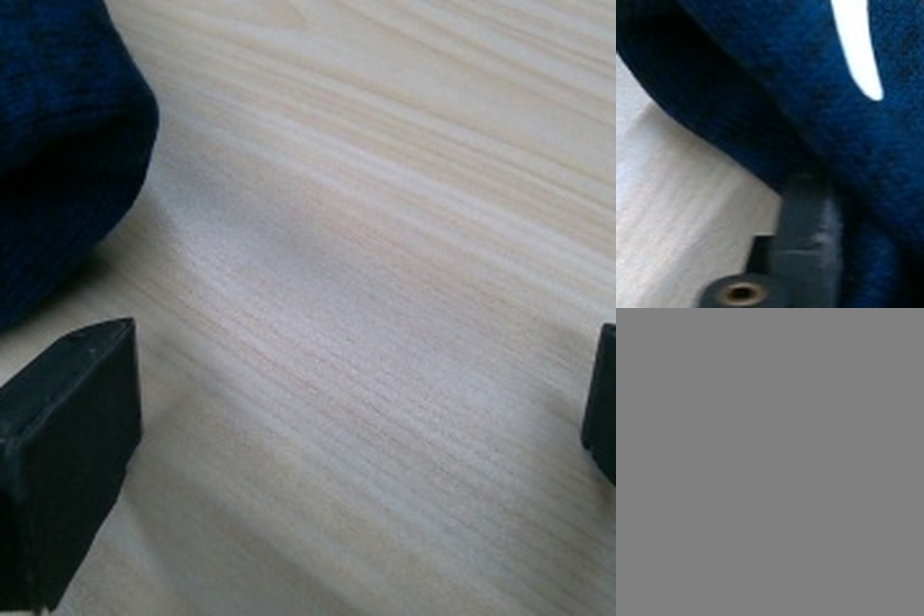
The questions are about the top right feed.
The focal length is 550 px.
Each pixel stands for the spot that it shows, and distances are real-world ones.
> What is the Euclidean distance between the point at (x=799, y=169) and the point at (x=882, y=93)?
Approximately 2.0 centimetres.
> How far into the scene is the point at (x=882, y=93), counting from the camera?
9.7 centimetres from the camera.
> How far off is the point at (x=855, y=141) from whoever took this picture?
That's 8.9 centimetres.
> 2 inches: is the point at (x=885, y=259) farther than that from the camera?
yep
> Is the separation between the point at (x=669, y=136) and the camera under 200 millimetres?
yep
